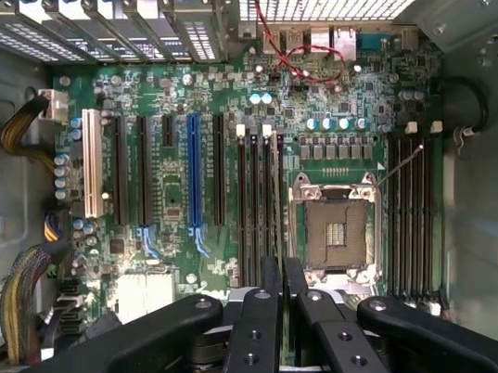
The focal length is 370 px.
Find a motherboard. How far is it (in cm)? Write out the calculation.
Position in the image: (197, 171)
Edges: (55, 193), (441, 160)
Span in pixels = sqrt((441 - 55)^2 + (193 - 160)^2) = 387 px
Physical span: about 32.1 cm
Distance = focal length * physical span / span in pixels = 370 * 32.1 / 387 = 30.7 cm
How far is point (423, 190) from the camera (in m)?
0.308
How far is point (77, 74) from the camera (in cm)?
30.1
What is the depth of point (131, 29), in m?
0.220
